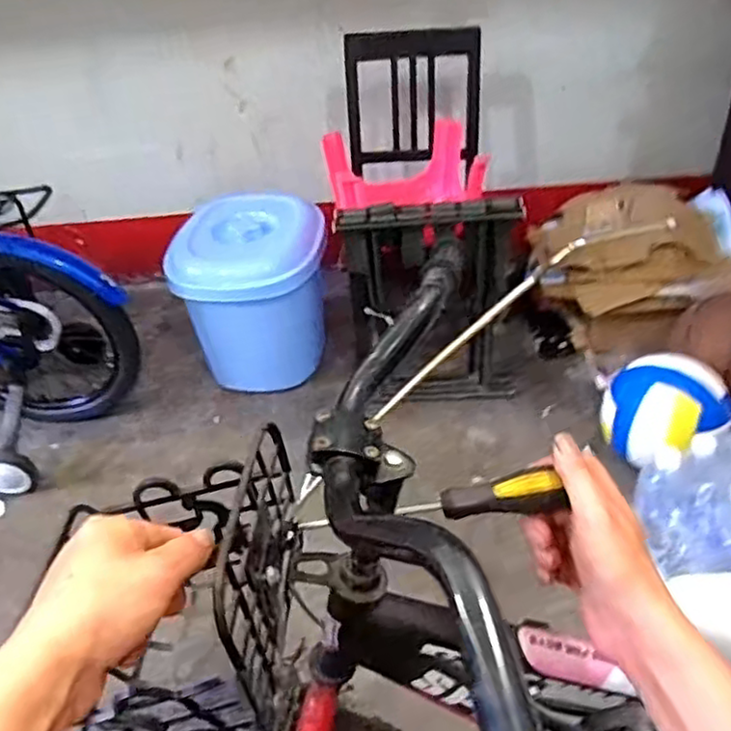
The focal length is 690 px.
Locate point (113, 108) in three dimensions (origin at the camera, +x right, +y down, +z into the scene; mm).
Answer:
(-578, -589, 1580)

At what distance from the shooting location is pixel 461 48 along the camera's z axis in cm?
131.7

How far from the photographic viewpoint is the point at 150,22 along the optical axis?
1.49m

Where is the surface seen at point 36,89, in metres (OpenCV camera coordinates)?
(-0.731, -0.613, 1.530)

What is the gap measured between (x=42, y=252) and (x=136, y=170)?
0.52 m

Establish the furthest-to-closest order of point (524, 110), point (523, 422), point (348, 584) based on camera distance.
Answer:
point (524, 110), point (523, 422), point (348, 584)

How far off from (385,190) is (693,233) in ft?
2.13

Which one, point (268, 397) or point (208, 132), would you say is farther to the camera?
point (208, 132)

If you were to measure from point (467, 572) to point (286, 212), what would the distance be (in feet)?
3.98

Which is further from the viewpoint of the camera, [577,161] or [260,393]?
[577,161]

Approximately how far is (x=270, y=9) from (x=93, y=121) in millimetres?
485

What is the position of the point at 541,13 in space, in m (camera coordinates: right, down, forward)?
(0.401, -0.801, 1.571)

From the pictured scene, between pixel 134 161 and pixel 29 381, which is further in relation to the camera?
pixel 134 161

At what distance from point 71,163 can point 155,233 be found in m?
0.27

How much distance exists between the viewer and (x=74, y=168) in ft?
5.34

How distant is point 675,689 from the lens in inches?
15.29

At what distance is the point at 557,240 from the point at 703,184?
0.33m

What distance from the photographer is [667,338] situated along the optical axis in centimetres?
132.0

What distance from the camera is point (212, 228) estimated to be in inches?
54.57

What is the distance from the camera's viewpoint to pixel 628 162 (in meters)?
1.63

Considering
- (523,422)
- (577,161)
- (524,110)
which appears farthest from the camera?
(577,161)

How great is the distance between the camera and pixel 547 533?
1.581 feet

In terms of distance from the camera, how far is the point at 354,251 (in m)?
1.25
